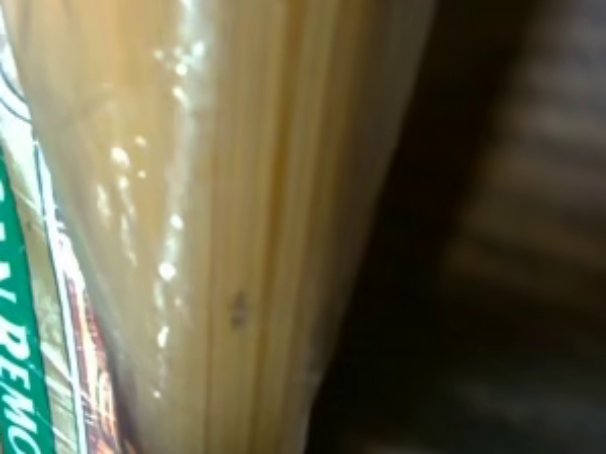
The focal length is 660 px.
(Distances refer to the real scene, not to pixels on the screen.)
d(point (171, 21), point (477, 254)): 0.046 meters.
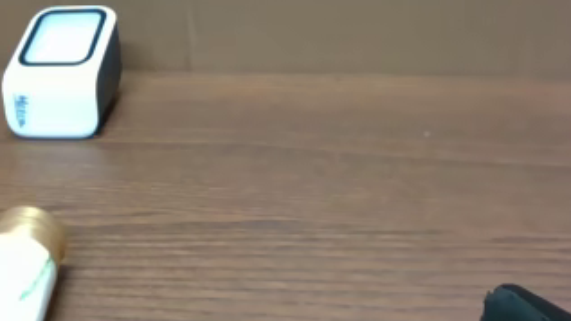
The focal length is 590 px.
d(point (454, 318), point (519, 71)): 0.357 meters.
